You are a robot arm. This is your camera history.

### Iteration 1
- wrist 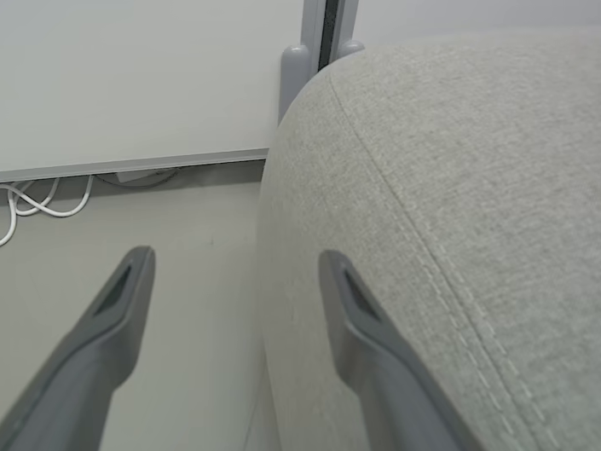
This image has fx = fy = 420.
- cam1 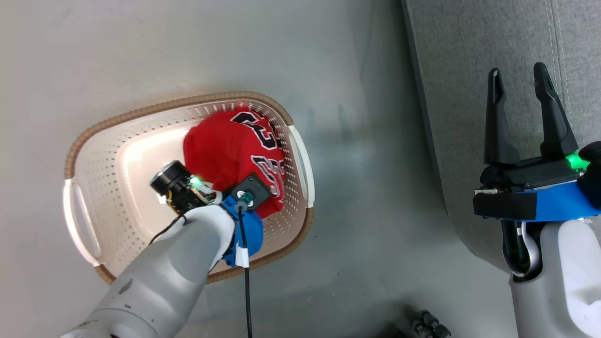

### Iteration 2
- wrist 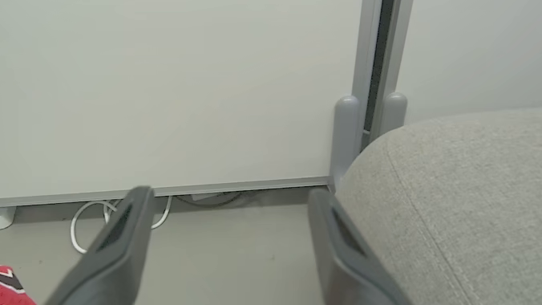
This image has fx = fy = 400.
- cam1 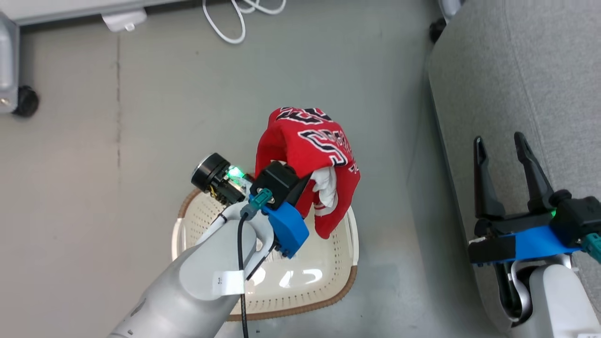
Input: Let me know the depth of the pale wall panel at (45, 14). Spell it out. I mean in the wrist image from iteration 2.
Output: fifty-five centimetres
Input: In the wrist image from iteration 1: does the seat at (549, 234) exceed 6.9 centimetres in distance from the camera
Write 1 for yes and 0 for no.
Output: 1
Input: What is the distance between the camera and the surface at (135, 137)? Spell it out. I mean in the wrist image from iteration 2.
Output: sixty-seven centimetres
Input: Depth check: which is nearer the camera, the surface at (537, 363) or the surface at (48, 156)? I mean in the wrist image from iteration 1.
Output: the surface at (537, 363)
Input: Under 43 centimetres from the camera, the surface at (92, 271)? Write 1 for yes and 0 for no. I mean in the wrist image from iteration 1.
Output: 0
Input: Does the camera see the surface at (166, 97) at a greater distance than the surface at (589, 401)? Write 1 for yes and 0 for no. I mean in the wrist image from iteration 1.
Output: 1
